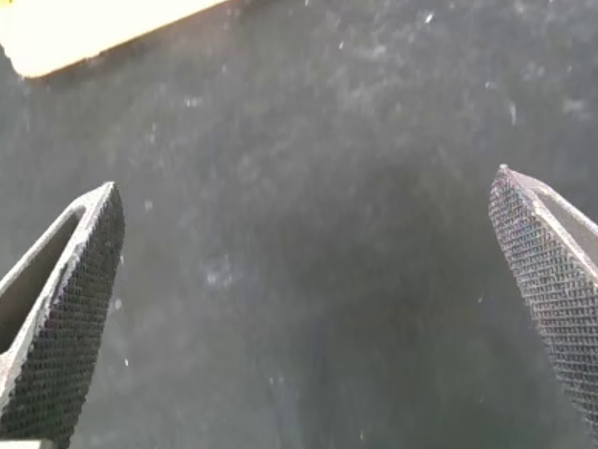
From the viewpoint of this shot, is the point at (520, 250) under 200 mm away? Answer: Yes.
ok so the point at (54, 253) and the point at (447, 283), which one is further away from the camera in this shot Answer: point at (447, 283)
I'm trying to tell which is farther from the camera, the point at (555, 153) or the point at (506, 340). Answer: point at (555, 153)
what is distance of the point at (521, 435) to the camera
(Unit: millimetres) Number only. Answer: 287
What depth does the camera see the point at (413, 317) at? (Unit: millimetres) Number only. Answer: 318
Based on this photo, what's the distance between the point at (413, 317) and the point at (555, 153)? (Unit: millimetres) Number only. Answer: 160
